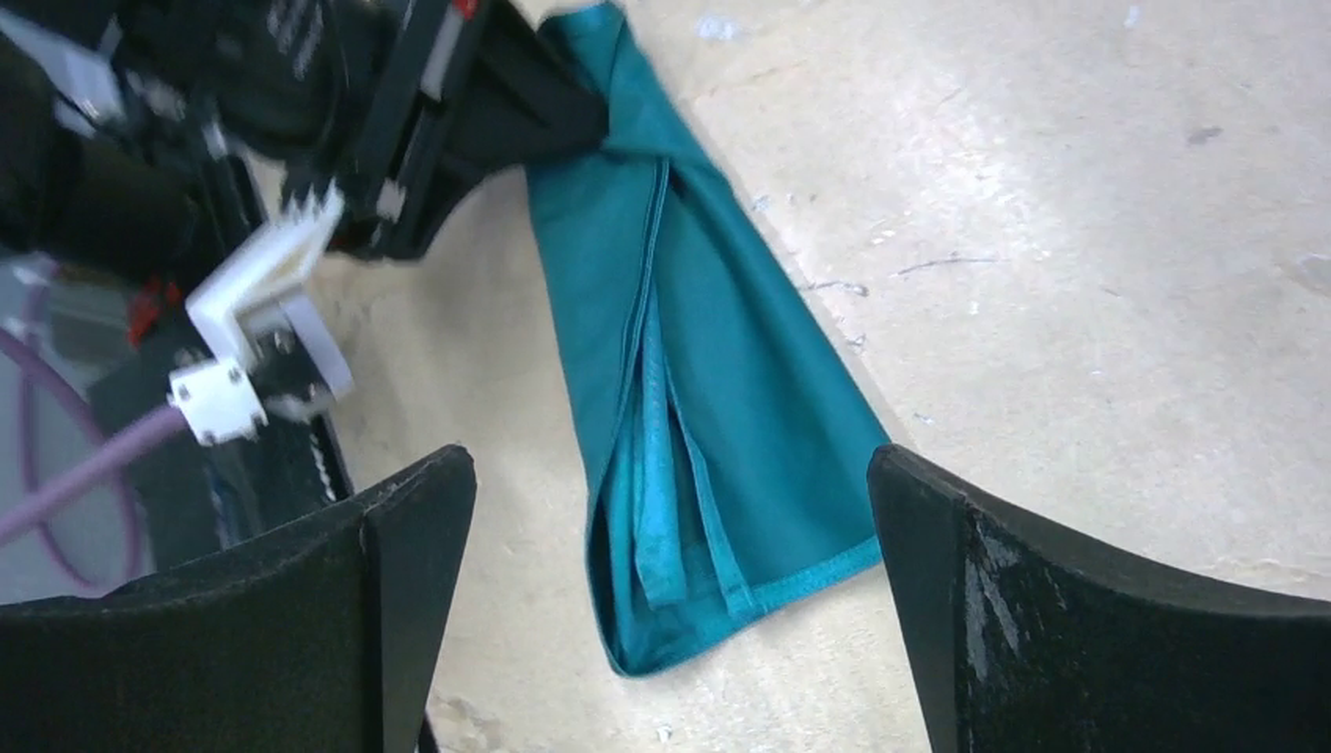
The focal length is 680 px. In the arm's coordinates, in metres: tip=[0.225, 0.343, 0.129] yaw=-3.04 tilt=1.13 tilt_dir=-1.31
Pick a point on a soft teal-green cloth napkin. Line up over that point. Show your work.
Soft teal-green cloth napkin: pixel (727, 427)
Going straight down, the gripper lands at: (768, 488)
Gap right in the picture ≈ -0.016 m
Gap up in the picture ≈ 0.024 m
Picture right, in the arm's axes = (cos(yaw), sin(yaw)) = (cos(-3.04), sin(-3.04)) = (-0.995, -0.101)
Picture up, in the arm's axes = (-sin(yaw), cos(yaw)) = (0.101, -0.995)
Move = gap right × picture right + gap up × picture up = -0.016 × (-0.995, -0.101) + 0.024 × (0.101, -0.995) = (0.018, -0.022) m
New position = tip + move = (0.225, 0.343) + (0.018, -0.022) = (0.243, 0.321) m
Distance to move = √(0.018² + (-0.022)²) = 0.028 m
Lined up before the move (within 0.02 m)? 0.028 ≥ 0.02, so no
